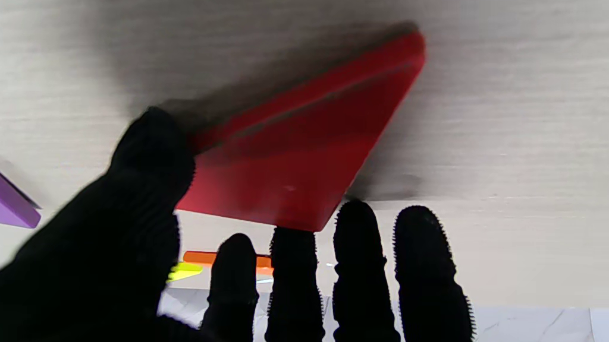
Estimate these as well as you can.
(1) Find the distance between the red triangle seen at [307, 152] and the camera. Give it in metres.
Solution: 0.095 metres
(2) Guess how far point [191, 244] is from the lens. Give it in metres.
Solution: 0.225 metres
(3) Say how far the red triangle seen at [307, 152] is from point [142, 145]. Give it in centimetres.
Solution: 4.4 centimetres
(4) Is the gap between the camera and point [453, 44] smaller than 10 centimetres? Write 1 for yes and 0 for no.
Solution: 1
